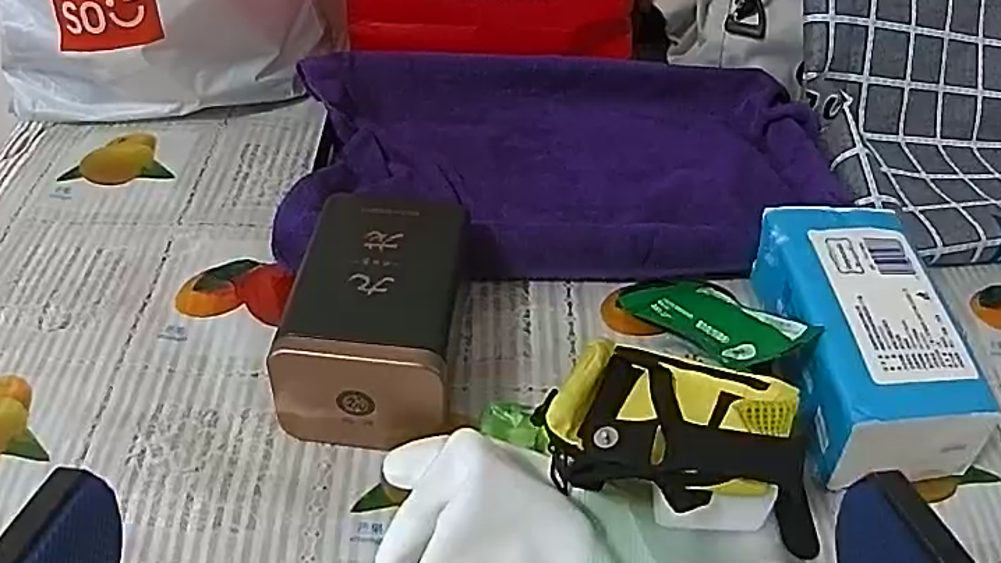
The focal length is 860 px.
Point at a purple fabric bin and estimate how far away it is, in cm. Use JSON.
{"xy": [566, 163], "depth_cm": 59.0}
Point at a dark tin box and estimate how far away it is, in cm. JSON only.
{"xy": [370, 315], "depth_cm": 38.8}
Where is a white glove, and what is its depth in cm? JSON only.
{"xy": [480, 541], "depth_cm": 32.2}
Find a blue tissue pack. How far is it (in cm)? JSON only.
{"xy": [880, 337], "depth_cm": 38.9}
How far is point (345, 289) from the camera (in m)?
0.401
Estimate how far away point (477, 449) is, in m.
0.340
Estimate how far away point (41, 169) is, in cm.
57.5
